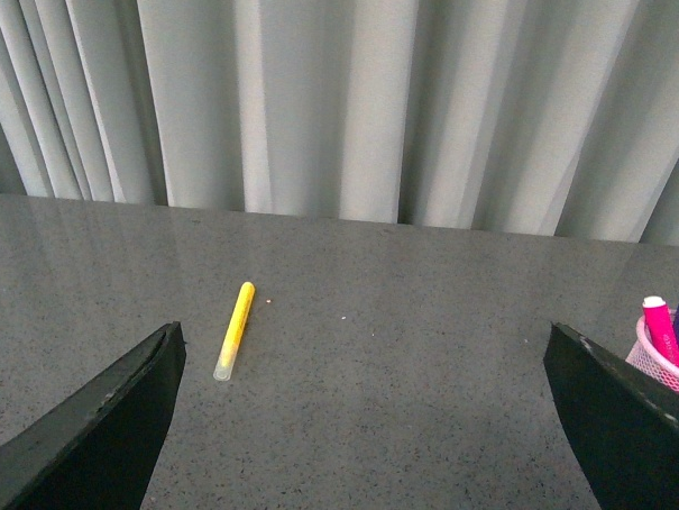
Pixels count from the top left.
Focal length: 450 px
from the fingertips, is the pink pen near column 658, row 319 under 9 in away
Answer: Nope
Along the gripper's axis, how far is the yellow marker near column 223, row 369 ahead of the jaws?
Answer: Approx. 22.3 cm
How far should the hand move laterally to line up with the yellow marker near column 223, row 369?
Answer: 9.7 cm left
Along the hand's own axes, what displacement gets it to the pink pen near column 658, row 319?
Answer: 25.0 cm right, 14.8 cm down, 18.8 cm forward
